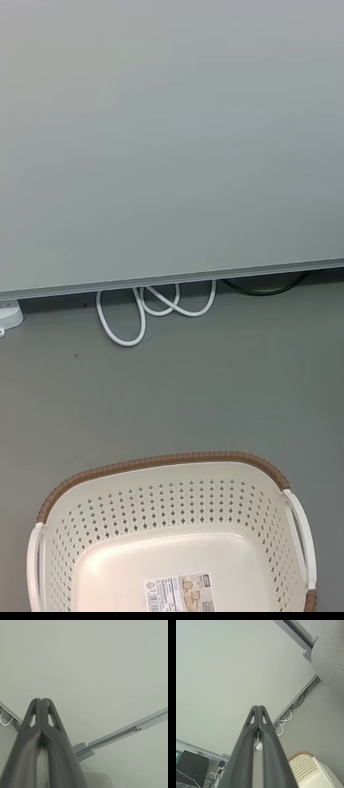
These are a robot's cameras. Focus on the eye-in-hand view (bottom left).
Input: Less than 1.1 meters from the camera: is that where the surface at (41, 670) is?
[1] Yes [2] No
Output: [1] Yes
Input: Please compare the surface at (129, 756) and the surface at (59, 658) and say which is nearer to the camera.
[1] the surface at (59, 658) [2] the surface at (129, 756)
Output: [1] the surface at (59, 658)
Input: Straight-line distance, the surface at (84, 702) to the surface at (14, 654)?
[1] 1.47 meters [2] 0.92 meters [3] 0.58 meters [4] 0.36 meters
Output: [4] 0.36 meters
Input: How far off is the surface at (150, 656) from whoever took this picture?
[1] 0.70 meters [2] 1.26 meters
Output: [1] 0.70 meters
Input: How much distance separates the camera from the surface at (158, 630)?
[1] 0.65 meters [2] 1.09 meters
Output: [1] 0.65 meters
Input: I want to know how far the surface at (129, 756) is from the surface at (59, 658).
[1] 1.42 meters [2] 0.69 meters
Output: [2] 0.69 meters
Input: Along the viewing direction, how far away is the surface at (84, 702)?
[1] 0.42 meters [2] 0.79 meters
Output: [2] 0.79 meters
Input: Camera-to-surface at (14, 654) range?
[1] 0.61 meters [2] 0.24 meters [3] 0.38 meters
Output: [1] 0.61 meters
